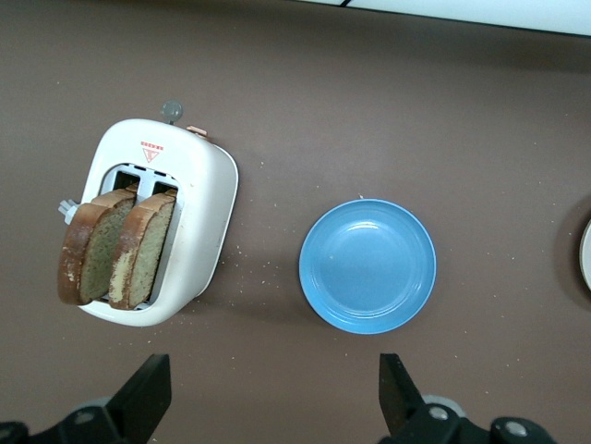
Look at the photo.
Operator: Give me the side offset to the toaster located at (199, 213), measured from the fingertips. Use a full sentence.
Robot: The arm's lateral step to align the jaws with the toaster located at (199, 213) is 9.5 cm left.
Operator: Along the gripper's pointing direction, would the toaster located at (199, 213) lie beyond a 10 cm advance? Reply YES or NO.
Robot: YES
